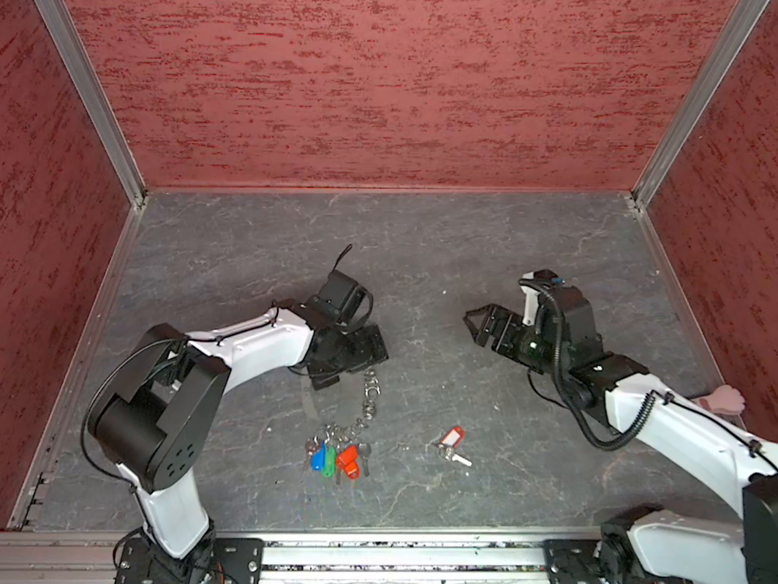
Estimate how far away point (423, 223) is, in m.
1.184
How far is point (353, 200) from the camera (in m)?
1.233
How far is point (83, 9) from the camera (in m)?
0.943
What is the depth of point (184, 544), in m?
0.625
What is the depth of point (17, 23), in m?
0.854
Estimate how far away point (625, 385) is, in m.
0.609
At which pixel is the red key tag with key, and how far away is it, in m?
(454, 438), 0.872 m
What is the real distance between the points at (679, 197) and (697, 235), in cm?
10.7
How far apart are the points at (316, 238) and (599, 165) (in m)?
0.665
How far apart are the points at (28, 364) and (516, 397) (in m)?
0.826
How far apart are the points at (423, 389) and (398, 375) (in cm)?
5.0
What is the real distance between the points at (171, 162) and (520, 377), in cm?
87.9
